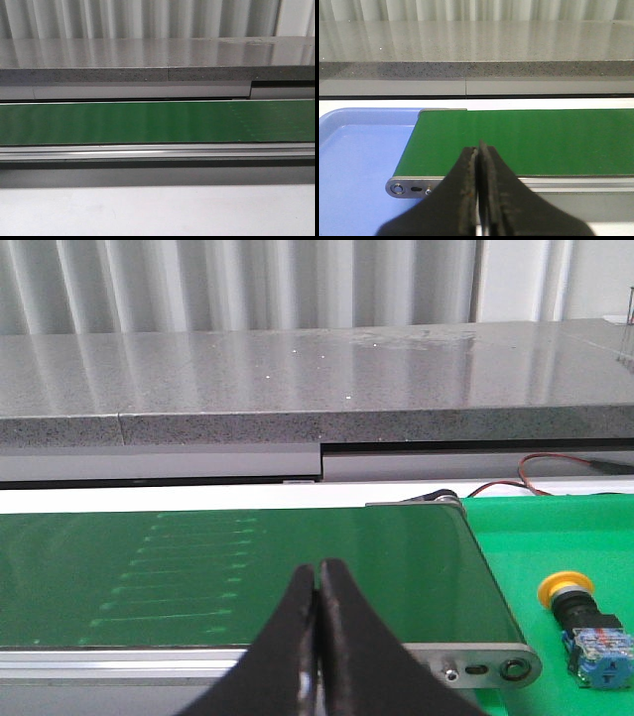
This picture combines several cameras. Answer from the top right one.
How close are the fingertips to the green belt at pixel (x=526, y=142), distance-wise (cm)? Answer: Estimated at 20 cm.
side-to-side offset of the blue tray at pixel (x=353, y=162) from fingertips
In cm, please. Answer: Close to 19 cm left.
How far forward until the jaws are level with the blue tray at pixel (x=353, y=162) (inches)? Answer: About 9 in along the axis.
